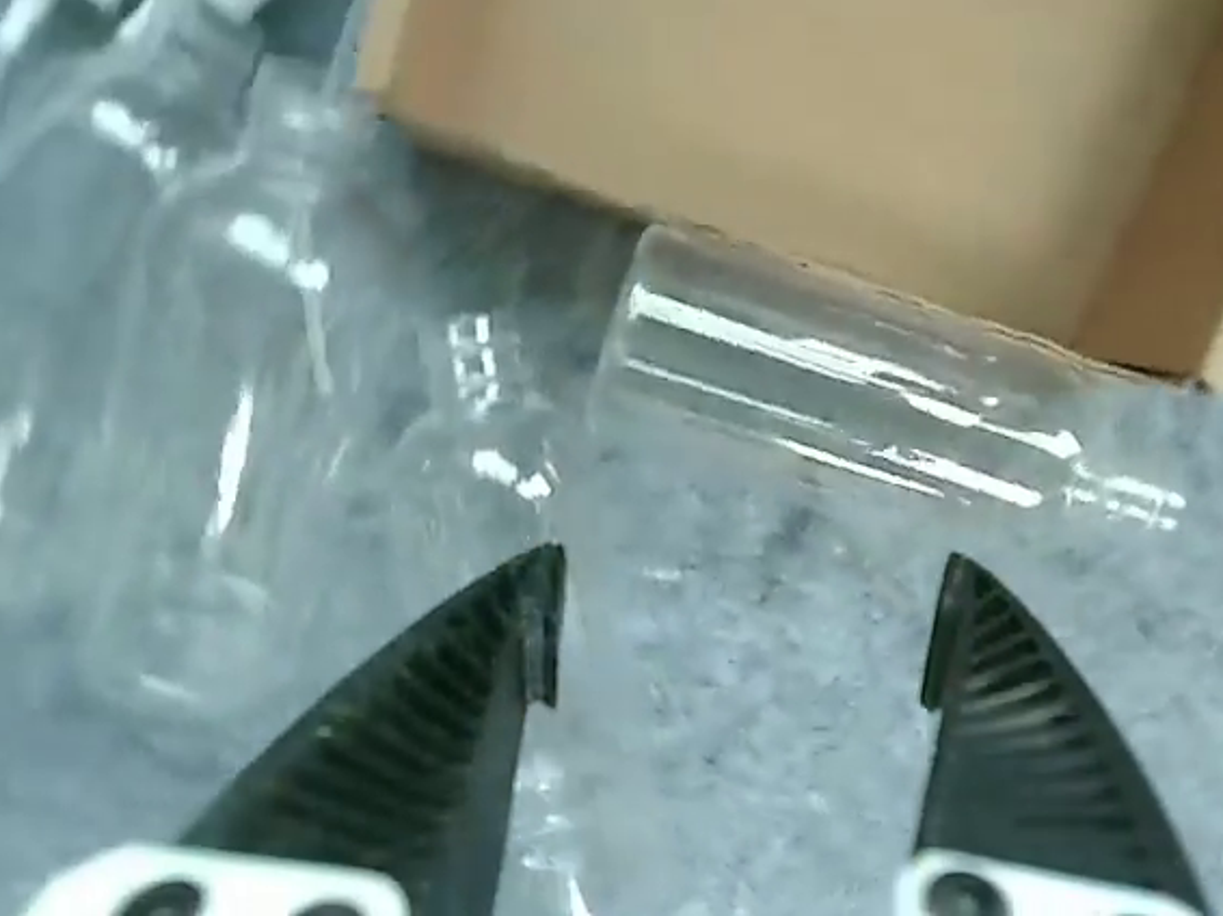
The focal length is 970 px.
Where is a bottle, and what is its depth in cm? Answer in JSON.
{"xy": [266, 320], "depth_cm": 20.0}
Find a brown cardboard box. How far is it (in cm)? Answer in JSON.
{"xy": [1018, 104], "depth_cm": 19.6}
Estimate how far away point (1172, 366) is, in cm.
17.1
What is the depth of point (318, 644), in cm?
20.7
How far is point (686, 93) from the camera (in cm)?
19.5
